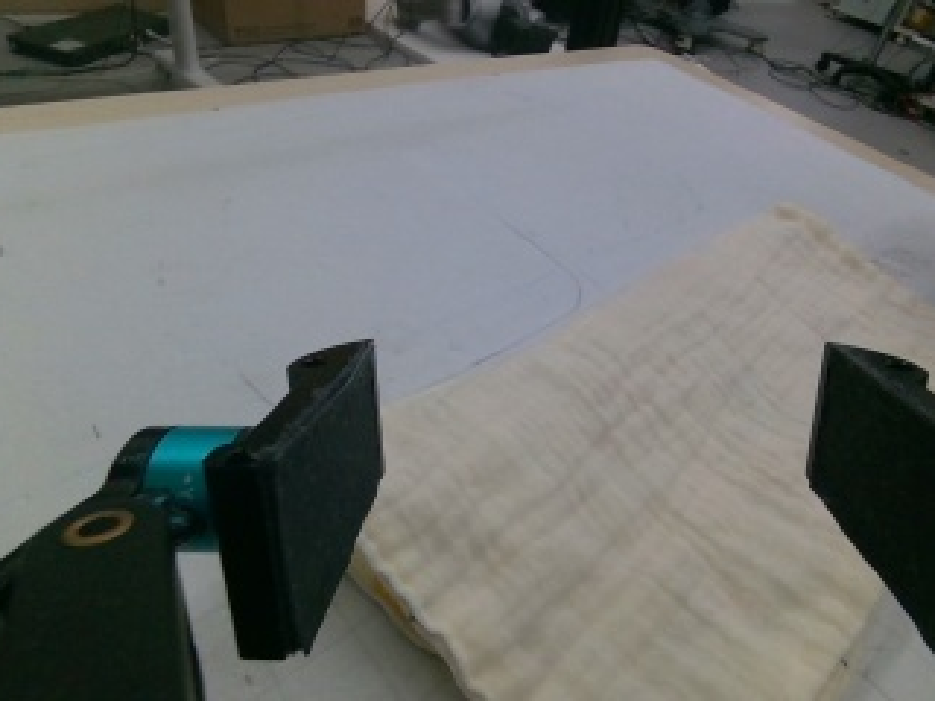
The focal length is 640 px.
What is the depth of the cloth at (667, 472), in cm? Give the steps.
Physical span ≈ 13.6 cm
Edge pixels: (498, 365), (876, 604)
Apparent span = sqrt((876 - 498)^2 + (604 - 365)^2) = 447 px
Distance from the camera = focal length * physical span / apparent span = 640 * 13.6 / 447 = 19.5 cm
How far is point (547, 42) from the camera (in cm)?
225.5
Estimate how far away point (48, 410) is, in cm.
18.1
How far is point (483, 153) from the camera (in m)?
0.360
